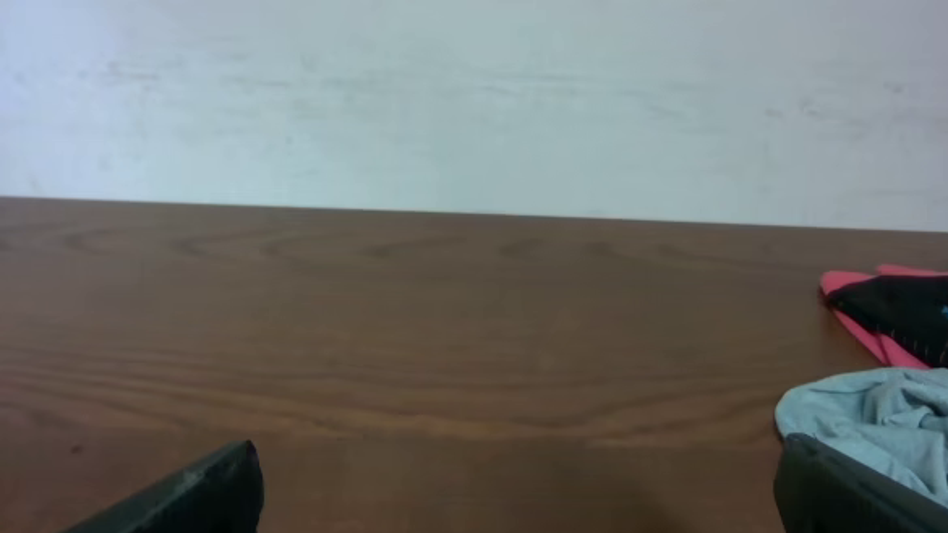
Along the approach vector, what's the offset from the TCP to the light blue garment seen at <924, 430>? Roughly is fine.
0.16 metres

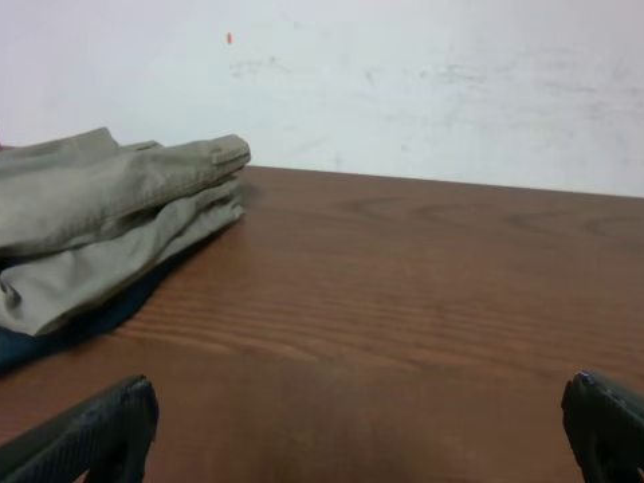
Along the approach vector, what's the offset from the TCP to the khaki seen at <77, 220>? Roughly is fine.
0.22 metres

